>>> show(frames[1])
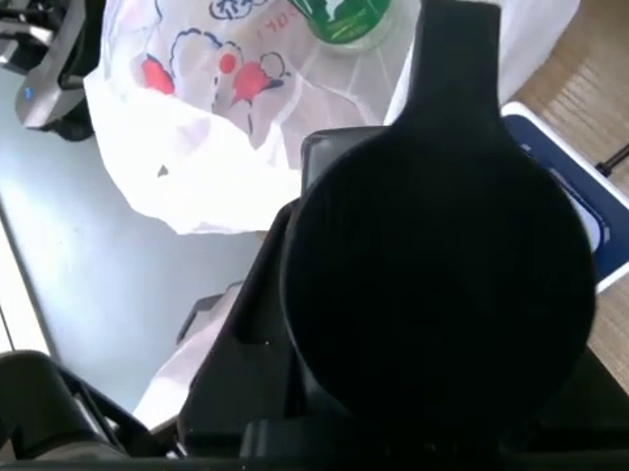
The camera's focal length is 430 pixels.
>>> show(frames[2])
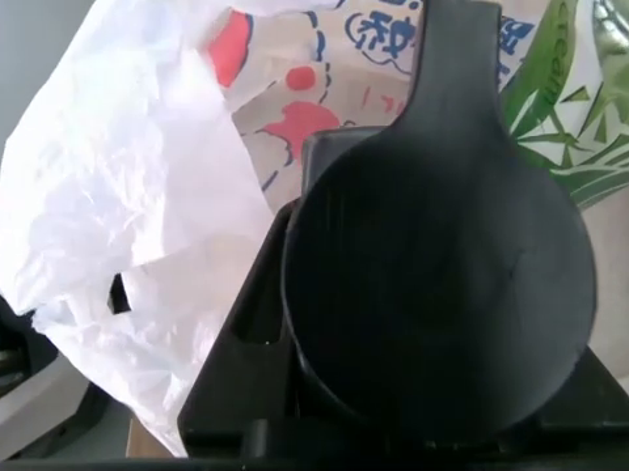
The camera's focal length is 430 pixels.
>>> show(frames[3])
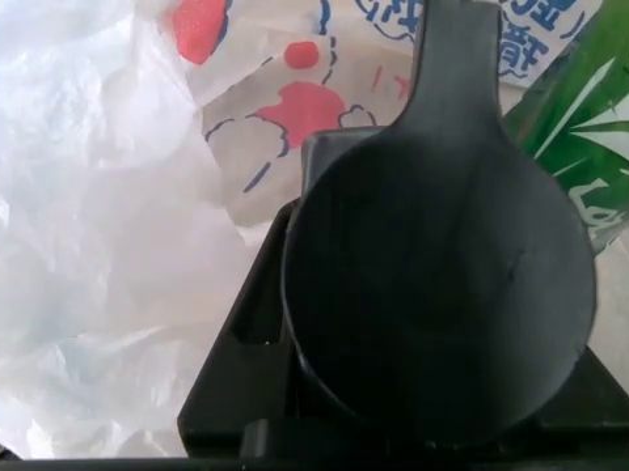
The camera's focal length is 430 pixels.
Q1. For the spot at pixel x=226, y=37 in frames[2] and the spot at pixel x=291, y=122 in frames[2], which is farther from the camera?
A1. spot at pixel x=291, y=122 in frames[2]

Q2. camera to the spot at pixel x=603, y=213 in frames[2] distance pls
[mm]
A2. 237

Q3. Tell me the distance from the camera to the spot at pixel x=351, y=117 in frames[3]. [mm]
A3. 211

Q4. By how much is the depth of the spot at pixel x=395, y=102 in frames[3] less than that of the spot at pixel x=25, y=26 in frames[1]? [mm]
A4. 1372

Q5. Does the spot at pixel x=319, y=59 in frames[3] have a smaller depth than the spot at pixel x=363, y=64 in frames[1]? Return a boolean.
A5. true

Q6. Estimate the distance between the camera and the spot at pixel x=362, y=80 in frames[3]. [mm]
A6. 214

